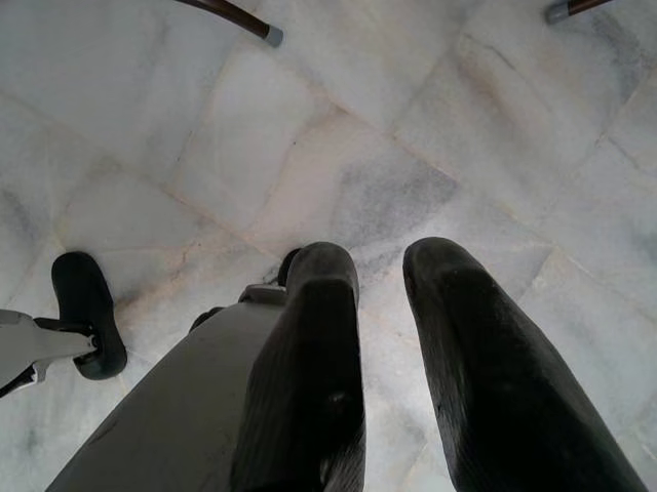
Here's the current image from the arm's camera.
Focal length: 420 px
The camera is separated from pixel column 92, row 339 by 59.1 cm.
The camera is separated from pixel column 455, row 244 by 9.5 cm.
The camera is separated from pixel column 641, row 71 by 64.0 cm.
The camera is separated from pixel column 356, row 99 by 62.5 cm.
